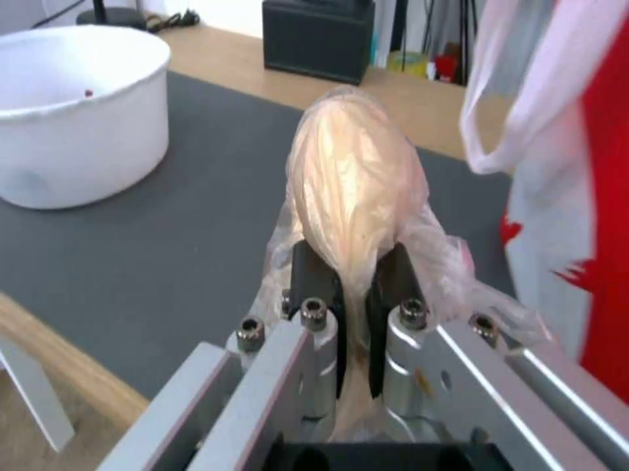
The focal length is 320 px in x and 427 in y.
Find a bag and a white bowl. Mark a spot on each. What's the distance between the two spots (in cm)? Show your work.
Bag: pixel (564, 142), depth ≈ 17.2 cm
White bowl: pixel (75, 148), depth ≈ 31.6 cm
Difference in the image plane ≈ 37.5 cm
Depth difference = 31.6 − 17.2 = 14.4 cm
Distance = √(difference in the image plane² + depth difference²) = √(37.5² + 14.4²) = 40.2 cm
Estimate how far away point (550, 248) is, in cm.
19.0
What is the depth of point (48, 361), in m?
0.243
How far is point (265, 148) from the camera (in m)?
0.461
